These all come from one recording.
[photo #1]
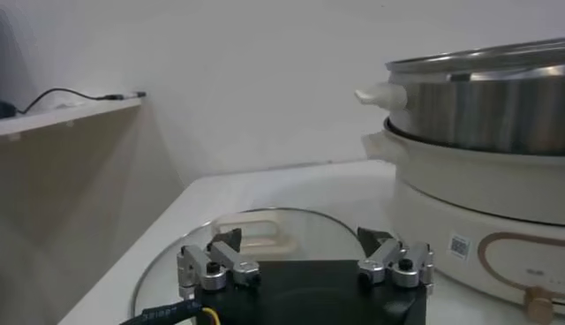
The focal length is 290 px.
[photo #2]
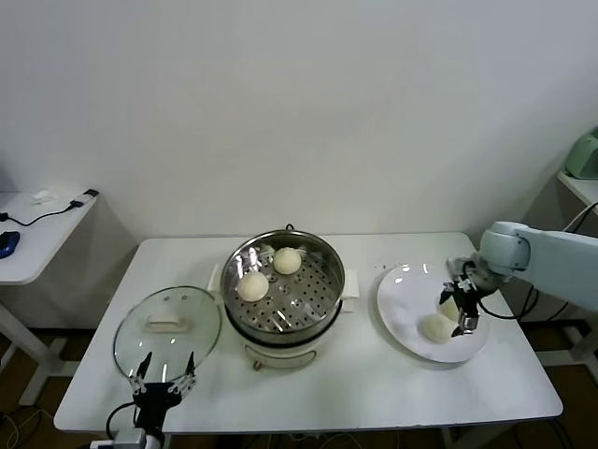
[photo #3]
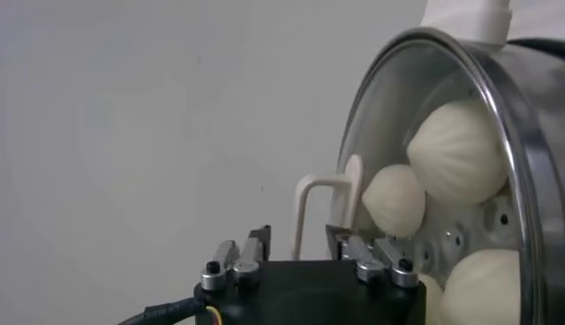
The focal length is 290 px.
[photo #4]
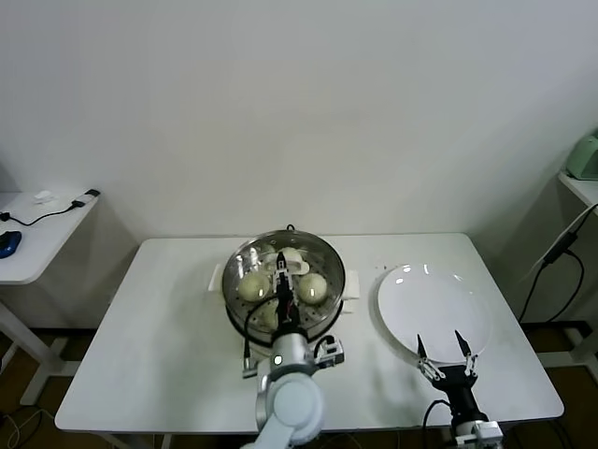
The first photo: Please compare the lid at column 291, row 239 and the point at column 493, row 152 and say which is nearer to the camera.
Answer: the point at column 493, row 152
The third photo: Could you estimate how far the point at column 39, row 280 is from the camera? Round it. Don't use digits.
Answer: sixty centimetres
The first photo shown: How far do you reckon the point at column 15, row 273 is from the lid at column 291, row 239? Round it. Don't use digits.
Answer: ninety-eight centimetres
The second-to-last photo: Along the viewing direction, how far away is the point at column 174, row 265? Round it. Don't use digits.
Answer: sixty centimetres
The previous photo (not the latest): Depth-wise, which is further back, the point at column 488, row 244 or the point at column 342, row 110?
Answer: the point at column 342, row 110
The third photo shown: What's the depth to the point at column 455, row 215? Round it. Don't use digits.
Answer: twenty-four centimetres
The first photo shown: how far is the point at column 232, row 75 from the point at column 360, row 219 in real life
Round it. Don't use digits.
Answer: forty-one centimetres
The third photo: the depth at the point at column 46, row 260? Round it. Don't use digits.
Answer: fifty-nine centimetres
